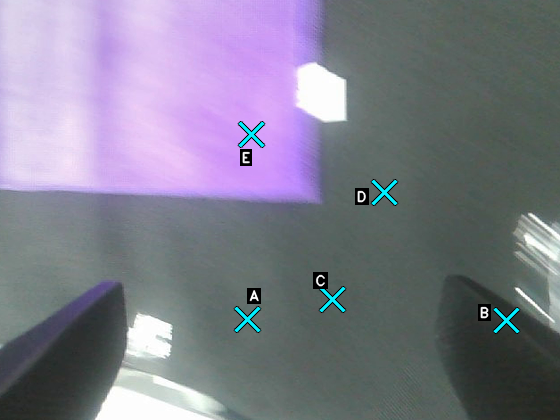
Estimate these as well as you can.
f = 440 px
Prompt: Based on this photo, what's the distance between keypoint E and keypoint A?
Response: ~12.7 centimetres

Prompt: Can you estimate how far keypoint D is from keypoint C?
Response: Roughly 7.5 centimetres in a straight line.

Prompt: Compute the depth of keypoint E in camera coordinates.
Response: I'd say 29.9 centimetres.

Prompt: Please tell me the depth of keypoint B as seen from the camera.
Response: It's roughly 9.3 centimetres from the lens.

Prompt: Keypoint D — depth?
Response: Depth: 26.5 centimetres.

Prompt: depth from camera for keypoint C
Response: 28.3 centimetres, roughly.

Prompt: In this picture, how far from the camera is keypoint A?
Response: It's about 31.1 centimetres away.

